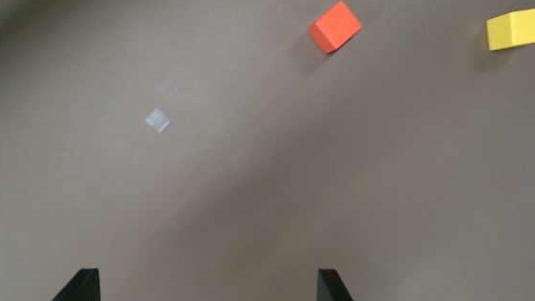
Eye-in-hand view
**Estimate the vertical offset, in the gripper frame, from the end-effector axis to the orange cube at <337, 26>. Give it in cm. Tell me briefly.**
18.7 cm up relative to the gripper axis.

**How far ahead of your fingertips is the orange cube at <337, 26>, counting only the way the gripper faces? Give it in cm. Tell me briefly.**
37.0 cm forward.

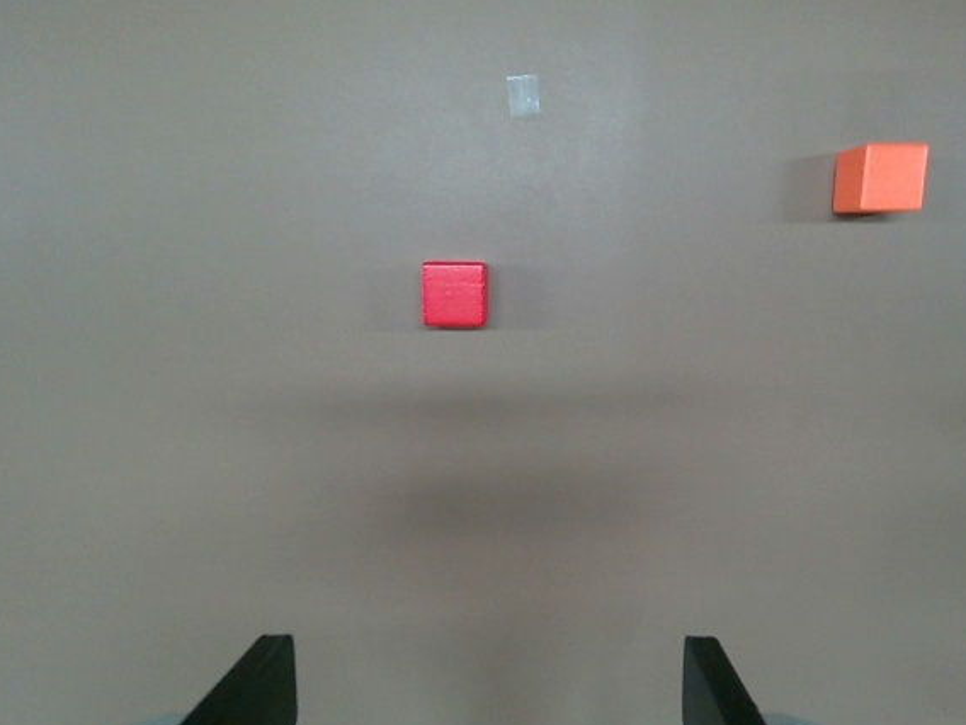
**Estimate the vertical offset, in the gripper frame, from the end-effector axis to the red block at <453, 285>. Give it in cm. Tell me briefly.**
12.2 cm up relative to the gripper axis.

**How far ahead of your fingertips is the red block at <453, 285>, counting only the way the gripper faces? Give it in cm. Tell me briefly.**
36.0 cm forward.

